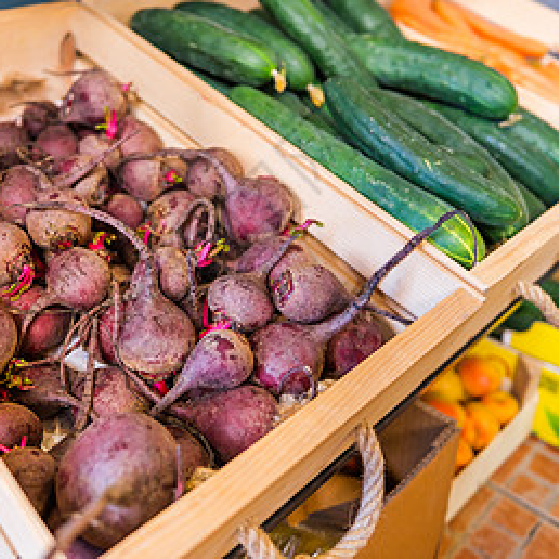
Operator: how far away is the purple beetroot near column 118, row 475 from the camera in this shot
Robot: 0.526 m.
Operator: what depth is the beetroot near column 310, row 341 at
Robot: 0.657 m.
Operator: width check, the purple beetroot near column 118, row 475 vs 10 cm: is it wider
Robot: No.
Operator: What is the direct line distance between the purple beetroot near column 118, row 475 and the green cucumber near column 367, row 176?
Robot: 0.378 m.
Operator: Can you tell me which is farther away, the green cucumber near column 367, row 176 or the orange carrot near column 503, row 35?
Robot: The orange carrot.
